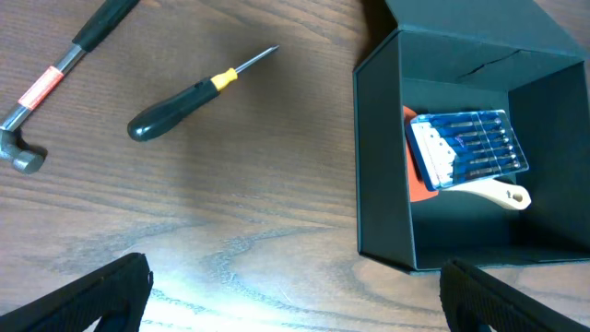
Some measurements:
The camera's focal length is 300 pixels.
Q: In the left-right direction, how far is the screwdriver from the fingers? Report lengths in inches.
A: 4.3 inches to the left
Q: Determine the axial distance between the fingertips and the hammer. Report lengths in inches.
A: Approximately 4.8 inches
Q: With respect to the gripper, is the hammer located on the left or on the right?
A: Left
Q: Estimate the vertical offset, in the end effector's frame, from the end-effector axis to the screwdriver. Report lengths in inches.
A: 0.1 inches up
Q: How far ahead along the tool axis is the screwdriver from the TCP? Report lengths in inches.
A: Approximately 6.1 inches
